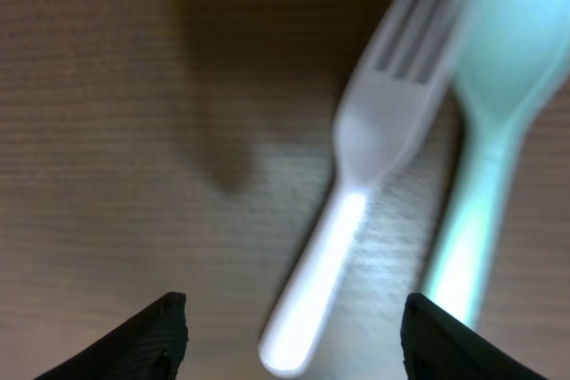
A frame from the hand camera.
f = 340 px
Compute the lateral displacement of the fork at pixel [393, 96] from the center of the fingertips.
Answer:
Right by 3.3cm
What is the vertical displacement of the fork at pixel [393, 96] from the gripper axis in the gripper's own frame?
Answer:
Up by 5.2cm
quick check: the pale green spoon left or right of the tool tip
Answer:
Right
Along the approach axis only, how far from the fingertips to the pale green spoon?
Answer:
3.4cm
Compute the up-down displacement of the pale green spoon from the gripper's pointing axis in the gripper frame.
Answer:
Up by 7.0cm
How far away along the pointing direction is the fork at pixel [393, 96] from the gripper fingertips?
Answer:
3.8cm
